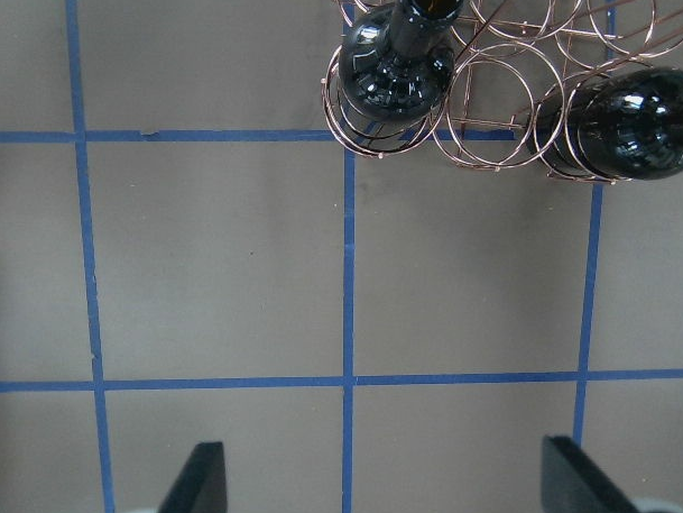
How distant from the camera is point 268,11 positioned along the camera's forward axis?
0.457m

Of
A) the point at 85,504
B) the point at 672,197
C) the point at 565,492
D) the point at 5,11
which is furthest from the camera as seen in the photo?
the point at 85,504

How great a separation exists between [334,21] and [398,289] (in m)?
0.252

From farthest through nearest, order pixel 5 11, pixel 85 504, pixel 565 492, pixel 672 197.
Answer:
1. pixel 85 504
2. pixel 672 197
3. pixel 5 11
4. pixel 565 492

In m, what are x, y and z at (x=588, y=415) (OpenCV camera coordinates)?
(0.255, 0.165, 0.534)

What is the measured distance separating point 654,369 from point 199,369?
461 millimetres

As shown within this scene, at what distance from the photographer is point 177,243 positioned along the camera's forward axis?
1.606 feet

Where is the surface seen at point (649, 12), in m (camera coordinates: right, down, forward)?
(0.283, -0.224, 0.470)

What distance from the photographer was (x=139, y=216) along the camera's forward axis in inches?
19.05

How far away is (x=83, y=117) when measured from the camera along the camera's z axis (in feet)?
1.533

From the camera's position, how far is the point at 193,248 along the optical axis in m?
0.491

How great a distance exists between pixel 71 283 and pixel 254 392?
0.666 feet

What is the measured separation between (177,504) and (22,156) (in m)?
0.463

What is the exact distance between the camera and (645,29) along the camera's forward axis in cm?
47.1

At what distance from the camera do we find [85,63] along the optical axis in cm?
45.9

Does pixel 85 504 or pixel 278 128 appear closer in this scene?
pixel 278 128

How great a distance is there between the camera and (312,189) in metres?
0.485

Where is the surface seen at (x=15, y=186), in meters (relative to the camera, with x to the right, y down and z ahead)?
(-0.299, -0.064, 0.475)

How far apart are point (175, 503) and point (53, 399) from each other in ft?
1.569

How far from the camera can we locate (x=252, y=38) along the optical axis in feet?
1.511

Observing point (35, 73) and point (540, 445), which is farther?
point (540, 445)

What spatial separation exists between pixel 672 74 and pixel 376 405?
375 millimetres

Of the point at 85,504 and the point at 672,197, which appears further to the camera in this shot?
the point at 85,504
